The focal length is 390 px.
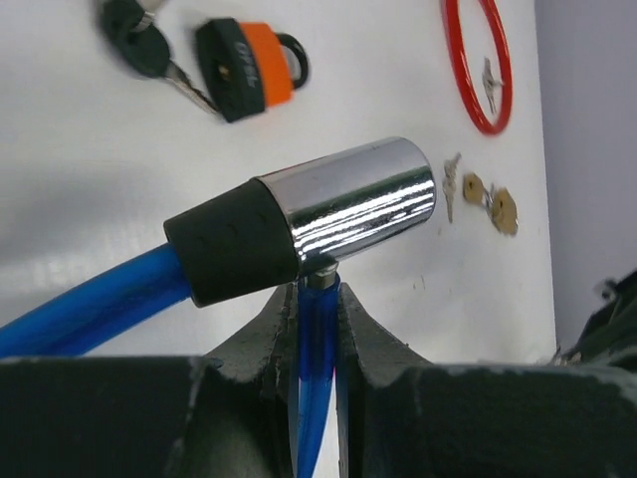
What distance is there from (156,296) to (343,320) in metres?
0.049

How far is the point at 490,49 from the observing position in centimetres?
50.0

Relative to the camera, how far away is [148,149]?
0.561 ft

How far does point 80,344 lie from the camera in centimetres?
6.7

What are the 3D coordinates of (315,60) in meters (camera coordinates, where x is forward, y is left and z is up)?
(0.252, 0.003, 0.119)

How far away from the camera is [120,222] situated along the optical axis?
16.1 cm

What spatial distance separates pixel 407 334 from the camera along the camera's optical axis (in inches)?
12.97

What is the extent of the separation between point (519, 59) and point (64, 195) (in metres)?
0.659

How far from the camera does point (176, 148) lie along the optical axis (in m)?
0.180

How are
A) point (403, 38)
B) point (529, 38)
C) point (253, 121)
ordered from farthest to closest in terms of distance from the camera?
point (529, 38), point (403, 38), point (253, 121)

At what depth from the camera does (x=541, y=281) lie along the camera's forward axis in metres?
0.655

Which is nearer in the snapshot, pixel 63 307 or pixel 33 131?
pixel 63 307

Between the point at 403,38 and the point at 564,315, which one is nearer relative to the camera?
the point at 403,38

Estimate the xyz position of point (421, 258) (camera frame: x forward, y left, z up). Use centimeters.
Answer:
(35.0, -9.2, -1.4)

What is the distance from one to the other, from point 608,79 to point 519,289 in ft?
1.345

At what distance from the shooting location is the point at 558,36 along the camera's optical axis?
2.262ft

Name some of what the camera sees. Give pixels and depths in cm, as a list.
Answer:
- orange padlock [249,68]: 18.3 cm

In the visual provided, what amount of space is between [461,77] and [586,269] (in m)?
0.505
